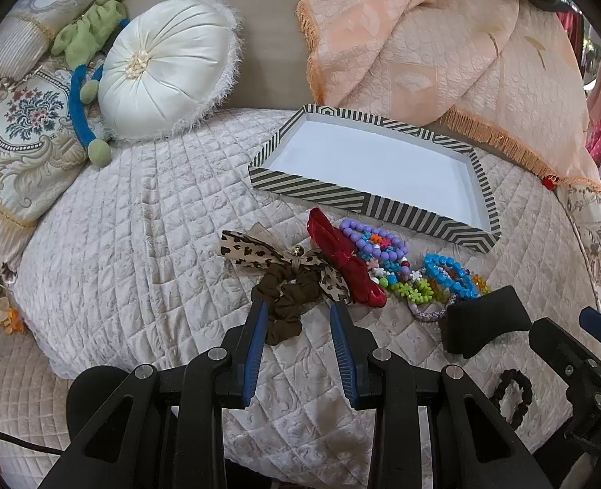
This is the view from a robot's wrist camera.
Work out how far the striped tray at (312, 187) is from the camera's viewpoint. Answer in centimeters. The striped tray at (312, 187) sits about 28.3 cm away.
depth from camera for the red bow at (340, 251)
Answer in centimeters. 20.1 cm, roughly.
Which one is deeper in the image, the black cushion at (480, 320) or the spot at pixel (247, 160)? That would be the spot at pixel (247, 160).
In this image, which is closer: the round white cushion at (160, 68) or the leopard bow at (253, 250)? The leopard bow is in front.
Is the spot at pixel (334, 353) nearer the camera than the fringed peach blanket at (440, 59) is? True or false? true
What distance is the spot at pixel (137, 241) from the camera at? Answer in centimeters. It's about 26.5 cm away.
